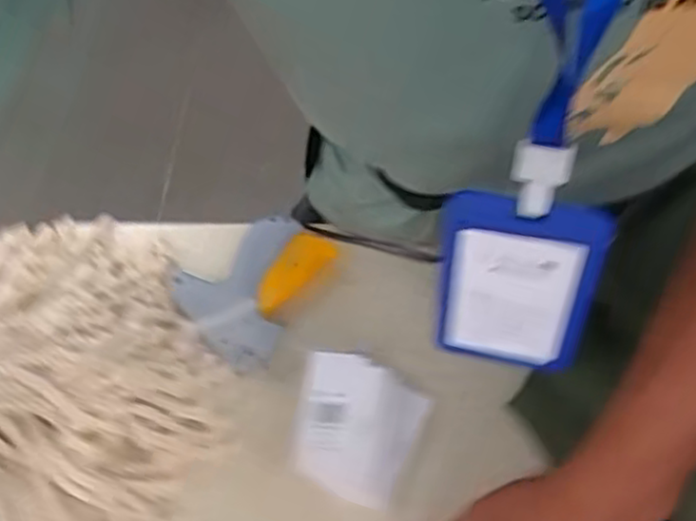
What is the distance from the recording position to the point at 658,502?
341mm

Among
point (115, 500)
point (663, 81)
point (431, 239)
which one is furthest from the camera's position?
point (431, 239)

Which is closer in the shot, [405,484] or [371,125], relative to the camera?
[371,125]

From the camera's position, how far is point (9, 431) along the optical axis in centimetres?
44.0

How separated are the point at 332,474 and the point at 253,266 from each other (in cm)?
17.3

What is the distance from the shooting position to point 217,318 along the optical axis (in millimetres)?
490

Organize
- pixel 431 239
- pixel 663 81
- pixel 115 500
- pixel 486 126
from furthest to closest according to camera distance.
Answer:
pixel 431 239, pixel 115 500, pixel 486 126, pixel 663 81

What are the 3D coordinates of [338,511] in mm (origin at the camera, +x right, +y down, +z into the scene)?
(-6, 158, 458)

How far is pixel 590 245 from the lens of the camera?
307mm

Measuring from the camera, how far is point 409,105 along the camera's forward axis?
0.34 m

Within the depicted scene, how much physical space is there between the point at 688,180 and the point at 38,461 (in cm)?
42.5

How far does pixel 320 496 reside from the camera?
0.46 metres

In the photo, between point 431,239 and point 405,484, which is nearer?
point 405,484

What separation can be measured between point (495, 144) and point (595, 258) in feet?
0.24

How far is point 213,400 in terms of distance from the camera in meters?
0.48

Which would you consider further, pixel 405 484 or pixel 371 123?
pixel 405 484

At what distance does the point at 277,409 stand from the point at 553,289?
227 mm

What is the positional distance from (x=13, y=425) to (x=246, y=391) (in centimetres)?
14.3

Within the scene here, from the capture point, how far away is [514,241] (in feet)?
1.04

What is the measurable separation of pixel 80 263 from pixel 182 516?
199mm

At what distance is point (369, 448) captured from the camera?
1.446 ft

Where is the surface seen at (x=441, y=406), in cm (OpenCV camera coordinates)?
(6.2, 9.6, 47.9)

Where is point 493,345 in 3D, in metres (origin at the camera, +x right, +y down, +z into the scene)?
(0.074, 0.043, 0.367)
